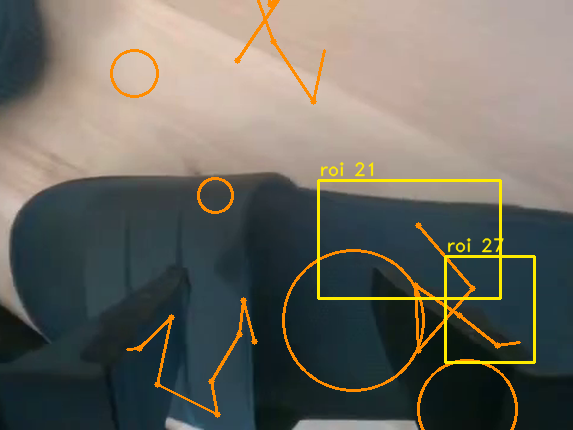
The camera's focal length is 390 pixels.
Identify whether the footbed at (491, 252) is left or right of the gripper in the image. right
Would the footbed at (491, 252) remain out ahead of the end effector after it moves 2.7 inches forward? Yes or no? no
